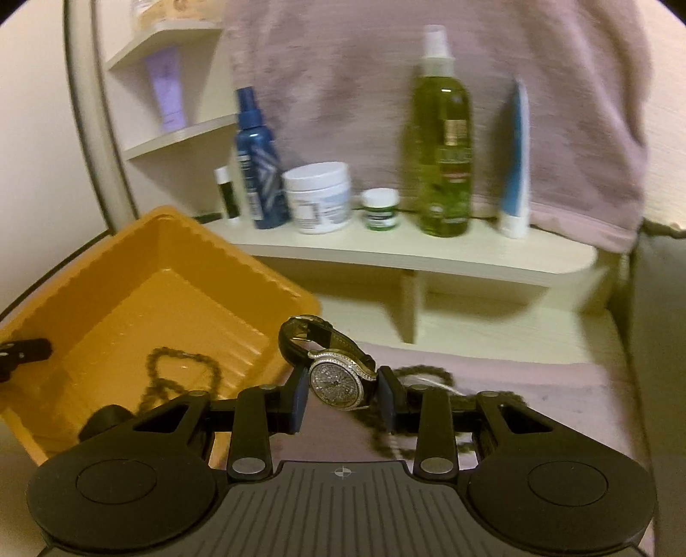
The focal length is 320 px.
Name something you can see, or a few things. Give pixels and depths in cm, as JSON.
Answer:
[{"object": "pink towel", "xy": [557, 385], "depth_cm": 21.8}, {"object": "jewelled wristwatch", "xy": [337, 381], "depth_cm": 11.7}]

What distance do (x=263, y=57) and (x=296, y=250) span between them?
8.49 inches

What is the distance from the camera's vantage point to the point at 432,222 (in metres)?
0.26

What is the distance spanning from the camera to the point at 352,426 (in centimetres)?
22.8

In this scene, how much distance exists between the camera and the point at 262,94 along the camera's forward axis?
28.3cm

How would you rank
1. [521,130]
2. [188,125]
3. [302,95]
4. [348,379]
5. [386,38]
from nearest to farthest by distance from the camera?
[348,379], [521,130], [386,38], [302,95], [188,125]

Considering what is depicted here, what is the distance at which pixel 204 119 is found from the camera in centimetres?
33.6

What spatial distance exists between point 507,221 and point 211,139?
0.36 m

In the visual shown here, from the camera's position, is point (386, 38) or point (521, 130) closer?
point (521, 130)

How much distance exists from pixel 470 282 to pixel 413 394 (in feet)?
0.92

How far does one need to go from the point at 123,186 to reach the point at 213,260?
0.32 m

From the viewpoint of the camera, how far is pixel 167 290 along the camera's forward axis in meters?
0.31

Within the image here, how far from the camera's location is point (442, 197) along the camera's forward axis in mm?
238

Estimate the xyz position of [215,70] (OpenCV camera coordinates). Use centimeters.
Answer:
(-15.0, -27.4, 29.5)

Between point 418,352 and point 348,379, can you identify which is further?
point 418,352

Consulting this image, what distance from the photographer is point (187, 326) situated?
0.30 m

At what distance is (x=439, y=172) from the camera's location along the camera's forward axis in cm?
22.8

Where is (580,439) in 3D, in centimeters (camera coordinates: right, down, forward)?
(5.8, 3.5, 5.2)
